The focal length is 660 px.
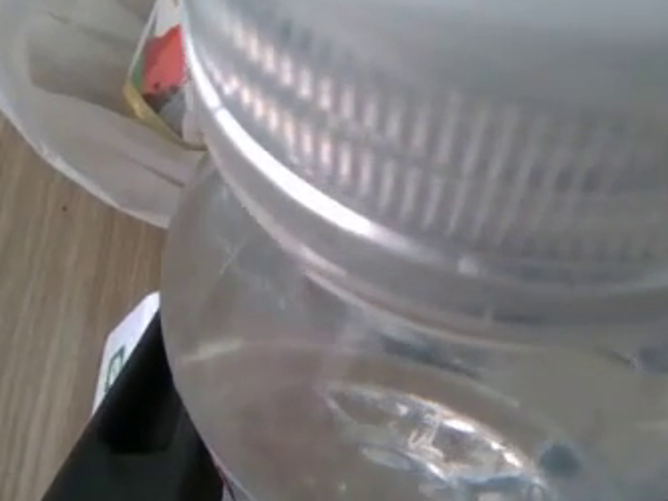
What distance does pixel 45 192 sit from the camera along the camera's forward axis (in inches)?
11.78

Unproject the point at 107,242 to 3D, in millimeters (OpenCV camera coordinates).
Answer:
(-104, -4, 302)

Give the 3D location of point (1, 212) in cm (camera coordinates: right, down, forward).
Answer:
(-14.3, -1.6, 28.3)

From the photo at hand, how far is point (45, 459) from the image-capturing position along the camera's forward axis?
0.795 feet

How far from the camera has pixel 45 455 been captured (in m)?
0.243

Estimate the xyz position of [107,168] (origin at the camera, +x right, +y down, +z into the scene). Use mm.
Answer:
(-94, -34, 276)

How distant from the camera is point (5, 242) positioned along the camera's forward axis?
0.277 meters

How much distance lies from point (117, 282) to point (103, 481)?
0.232 metres

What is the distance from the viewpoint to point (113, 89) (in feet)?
1.096

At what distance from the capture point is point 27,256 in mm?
279

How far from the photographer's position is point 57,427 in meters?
0.250

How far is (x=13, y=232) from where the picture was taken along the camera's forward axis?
0.925 ft

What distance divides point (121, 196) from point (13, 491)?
11.8cm

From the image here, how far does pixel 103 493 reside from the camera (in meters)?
0.073
